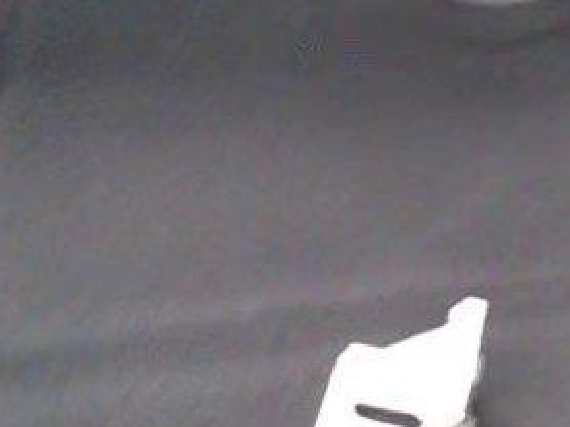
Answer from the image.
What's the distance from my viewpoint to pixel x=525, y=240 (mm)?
270 mm from the camera.

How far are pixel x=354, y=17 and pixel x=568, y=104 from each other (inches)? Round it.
My estimate is 4 in.

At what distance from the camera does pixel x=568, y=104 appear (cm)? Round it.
The camera is 31 cm from pixel x=568, y=104.

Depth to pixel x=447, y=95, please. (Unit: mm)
The camera is 323 mm from pixel x=447, y=95.

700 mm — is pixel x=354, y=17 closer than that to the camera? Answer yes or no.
yes

